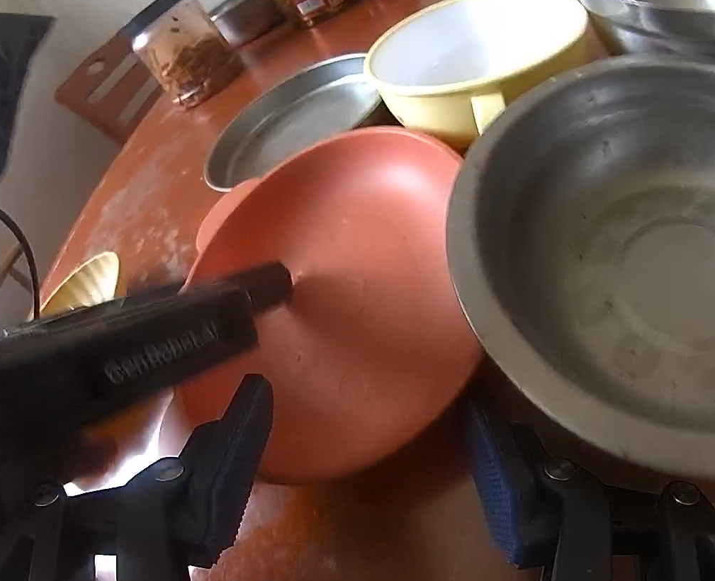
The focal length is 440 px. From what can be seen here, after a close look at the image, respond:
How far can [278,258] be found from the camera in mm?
200

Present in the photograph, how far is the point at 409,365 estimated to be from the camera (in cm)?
14.4

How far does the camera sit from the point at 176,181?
345 millimetres

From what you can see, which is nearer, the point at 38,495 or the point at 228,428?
the point at 38,495

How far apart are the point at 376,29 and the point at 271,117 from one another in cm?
14.4

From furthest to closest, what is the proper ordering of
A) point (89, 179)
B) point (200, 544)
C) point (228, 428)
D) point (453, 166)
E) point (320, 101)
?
point (89, 179)
point (320, 101)
point (453, 166)
point (228, 428)
point (200, 544)

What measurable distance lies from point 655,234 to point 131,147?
22.76 inches

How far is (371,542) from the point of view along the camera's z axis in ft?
0.39

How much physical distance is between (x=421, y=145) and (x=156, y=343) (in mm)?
126

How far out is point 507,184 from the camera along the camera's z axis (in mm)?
129

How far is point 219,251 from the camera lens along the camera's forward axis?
198mm

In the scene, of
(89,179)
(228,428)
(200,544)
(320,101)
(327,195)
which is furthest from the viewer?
(89,179)

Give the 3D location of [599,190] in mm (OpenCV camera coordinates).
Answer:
(89, -36, 140)

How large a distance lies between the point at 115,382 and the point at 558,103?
0.16 metres

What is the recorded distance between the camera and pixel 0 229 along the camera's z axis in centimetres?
85.7

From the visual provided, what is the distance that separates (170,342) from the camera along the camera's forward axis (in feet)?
0.32

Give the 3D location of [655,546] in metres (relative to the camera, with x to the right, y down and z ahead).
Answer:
(0.057, 0.050, 0.059)

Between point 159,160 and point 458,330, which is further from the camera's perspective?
point 159,160

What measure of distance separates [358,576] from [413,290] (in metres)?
0.10

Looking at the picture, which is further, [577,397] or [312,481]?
[312,481]

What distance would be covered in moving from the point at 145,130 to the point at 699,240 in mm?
606

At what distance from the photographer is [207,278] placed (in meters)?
0.19

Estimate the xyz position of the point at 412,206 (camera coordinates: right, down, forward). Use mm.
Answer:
(22, -34, 175)
